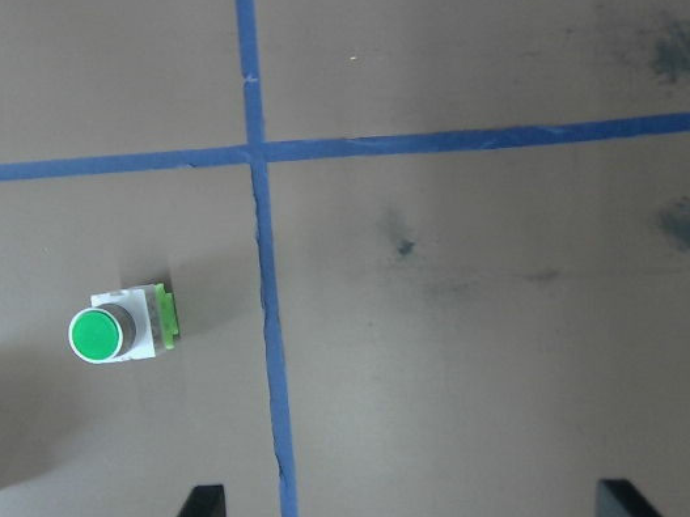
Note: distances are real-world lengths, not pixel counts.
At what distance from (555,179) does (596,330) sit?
0.278 ft

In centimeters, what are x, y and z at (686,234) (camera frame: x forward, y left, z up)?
(31.6, -18.1, 1.3)

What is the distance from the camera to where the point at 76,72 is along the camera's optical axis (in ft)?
1.15

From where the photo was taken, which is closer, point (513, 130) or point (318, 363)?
point (513, 130)

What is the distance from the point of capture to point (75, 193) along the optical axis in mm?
355

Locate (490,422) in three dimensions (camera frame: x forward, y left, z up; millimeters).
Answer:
(336, -82, -92)

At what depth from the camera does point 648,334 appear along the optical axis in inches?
12.68

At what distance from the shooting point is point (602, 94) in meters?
0.32

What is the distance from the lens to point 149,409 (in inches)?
14.15

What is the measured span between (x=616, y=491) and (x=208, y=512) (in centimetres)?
9.0

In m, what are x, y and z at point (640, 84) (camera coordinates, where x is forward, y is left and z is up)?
(0.314, -0.155, 0.091)

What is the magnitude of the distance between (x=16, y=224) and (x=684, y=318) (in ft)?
1.25

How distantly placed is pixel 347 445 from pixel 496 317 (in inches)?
4.43

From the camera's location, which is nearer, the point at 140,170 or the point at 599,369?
the point at 599,369

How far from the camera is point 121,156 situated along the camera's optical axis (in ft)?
1.15

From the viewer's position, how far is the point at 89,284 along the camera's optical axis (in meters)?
0.36

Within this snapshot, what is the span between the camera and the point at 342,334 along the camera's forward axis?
34.2 cm

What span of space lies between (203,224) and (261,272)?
43mm

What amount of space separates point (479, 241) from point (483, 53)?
0.10 m

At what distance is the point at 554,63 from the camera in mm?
319

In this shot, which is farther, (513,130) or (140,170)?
(140,170)
